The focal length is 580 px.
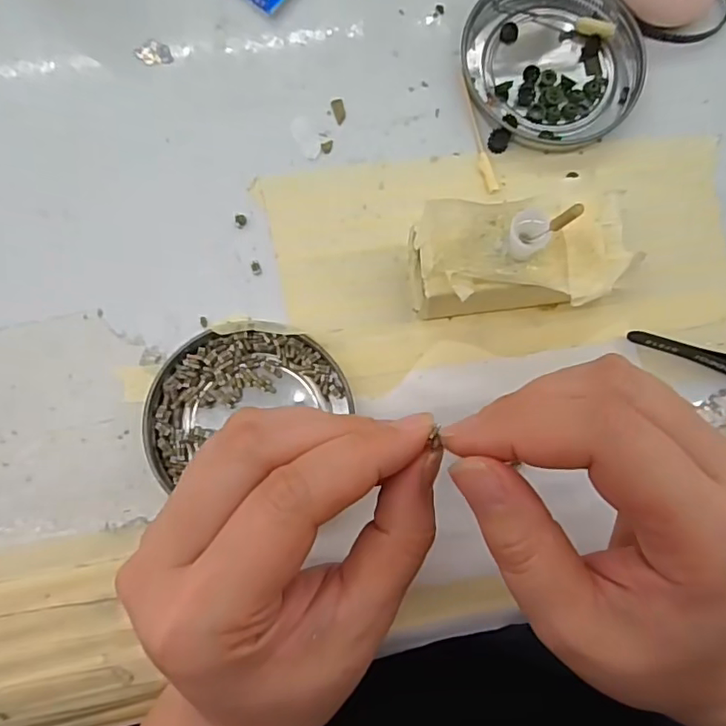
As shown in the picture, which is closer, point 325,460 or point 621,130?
point 325,460

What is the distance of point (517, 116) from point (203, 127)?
13.6 cm

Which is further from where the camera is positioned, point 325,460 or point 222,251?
point 222,251

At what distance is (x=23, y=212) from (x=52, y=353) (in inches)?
2.41

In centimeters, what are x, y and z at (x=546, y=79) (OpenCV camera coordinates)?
(8.4, -12.4, 25.9)

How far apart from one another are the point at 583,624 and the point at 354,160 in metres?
0.206

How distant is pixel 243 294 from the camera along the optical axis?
0.256 m

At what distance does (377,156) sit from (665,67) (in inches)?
5.44

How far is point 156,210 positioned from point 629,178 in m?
0.204

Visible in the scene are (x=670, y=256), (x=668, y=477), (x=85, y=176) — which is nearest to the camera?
(x=668, y=477)

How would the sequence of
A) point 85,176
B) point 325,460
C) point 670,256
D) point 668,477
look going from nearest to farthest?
1. point 668,477
2. point 325,460
3. point 670,256
4. point 85,176

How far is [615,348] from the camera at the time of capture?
237 mm

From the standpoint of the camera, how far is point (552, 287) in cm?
21.1

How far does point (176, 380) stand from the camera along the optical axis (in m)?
0.244

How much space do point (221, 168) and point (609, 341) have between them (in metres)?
0.181

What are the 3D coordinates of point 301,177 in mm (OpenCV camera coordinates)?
(-23, -78, 262)

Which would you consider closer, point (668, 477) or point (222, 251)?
point (668, 477)

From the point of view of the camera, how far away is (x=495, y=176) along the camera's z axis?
0.836 ft

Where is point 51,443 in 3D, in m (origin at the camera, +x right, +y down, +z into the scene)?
(-0.122, 0.034, 0.250)

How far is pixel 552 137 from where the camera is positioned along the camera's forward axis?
0.840 feet

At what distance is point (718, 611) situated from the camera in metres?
0.125

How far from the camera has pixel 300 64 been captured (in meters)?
0.273

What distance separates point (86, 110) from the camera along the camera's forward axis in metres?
0.276
